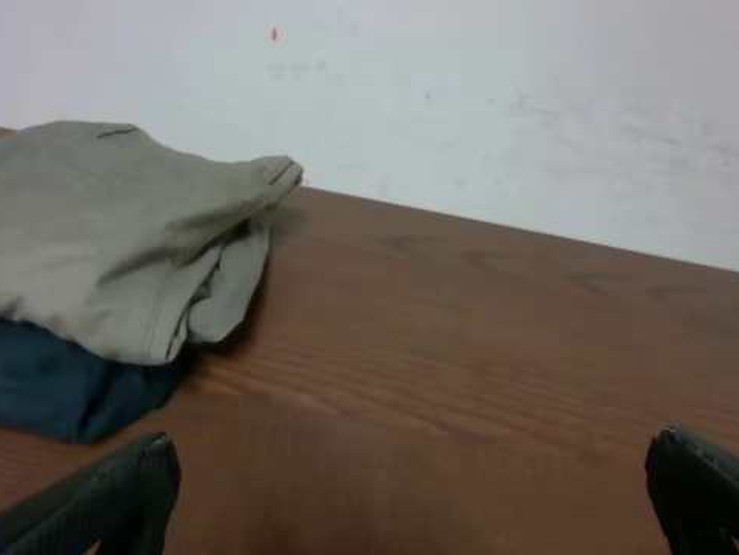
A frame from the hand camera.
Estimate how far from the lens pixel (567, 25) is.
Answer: roughly 494 millimetres
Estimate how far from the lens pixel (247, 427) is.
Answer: roughly 306 millimetres
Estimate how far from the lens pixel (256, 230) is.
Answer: roughly 454 millimetres
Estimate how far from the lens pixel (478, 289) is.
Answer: roughly 476 millimetres
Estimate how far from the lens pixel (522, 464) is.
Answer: roughly 303 millimetres
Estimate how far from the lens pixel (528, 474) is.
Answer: roughly 298 millimetres
